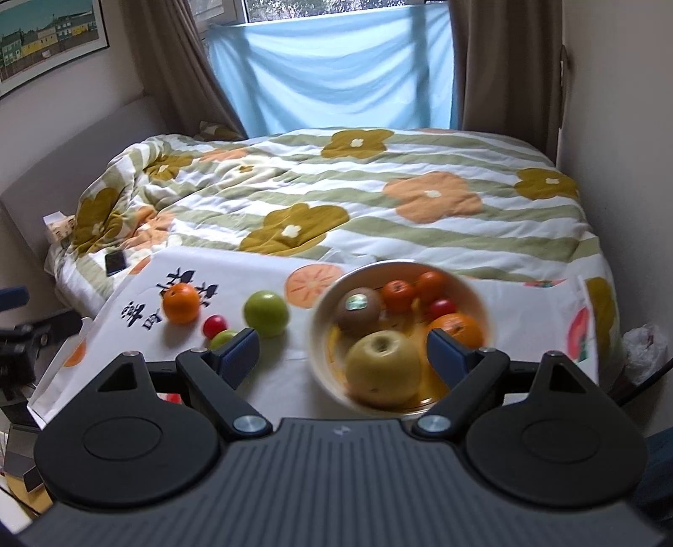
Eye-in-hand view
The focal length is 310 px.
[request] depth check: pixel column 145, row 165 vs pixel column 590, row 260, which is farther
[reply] pixel column 145, row 165
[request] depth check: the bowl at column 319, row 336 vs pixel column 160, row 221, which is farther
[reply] pixel column 160, row 221
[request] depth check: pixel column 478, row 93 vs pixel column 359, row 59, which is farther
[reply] pixel column 359, row 59
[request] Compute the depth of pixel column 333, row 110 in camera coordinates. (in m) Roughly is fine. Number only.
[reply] 1.54
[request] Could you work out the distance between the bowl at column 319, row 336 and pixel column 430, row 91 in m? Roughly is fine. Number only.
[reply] 1.46
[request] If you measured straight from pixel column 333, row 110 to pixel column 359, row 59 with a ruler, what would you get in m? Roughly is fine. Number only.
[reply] 0.31
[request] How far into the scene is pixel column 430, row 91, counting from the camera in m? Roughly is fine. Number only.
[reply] 1.37
